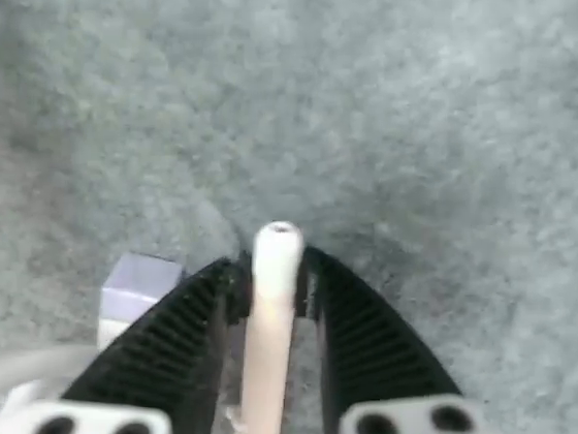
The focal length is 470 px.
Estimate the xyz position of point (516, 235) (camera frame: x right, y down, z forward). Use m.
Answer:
(0.051, 0.004, 0.106)

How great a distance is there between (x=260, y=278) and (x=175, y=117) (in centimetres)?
4.4

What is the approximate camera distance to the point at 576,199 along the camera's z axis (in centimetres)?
10.1

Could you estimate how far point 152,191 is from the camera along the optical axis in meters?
0.106

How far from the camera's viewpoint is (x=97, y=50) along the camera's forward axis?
0.092 metres

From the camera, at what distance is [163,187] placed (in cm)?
10.6

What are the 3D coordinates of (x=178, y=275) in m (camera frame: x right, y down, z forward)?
(-0.027, 0.014, 0.117)

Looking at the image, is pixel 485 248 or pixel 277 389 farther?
pixel 277 389

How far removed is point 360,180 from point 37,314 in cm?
9.3

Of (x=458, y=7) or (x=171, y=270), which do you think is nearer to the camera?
(x=458, y=7)

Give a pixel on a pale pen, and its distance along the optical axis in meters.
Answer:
(273, 343), 0.125 meters

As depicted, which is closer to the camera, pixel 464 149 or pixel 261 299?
pixel 464 149

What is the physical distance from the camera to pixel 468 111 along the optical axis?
9.3 centimetres

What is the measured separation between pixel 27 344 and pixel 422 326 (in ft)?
0.358

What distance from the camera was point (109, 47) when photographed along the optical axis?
91mm

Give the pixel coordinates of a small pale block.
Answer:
[137,276]

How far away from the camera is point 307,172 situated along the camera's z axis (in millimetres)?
102

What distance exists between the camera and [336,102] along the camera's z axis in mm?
94

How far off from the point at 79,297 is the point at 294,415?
7.1 cm
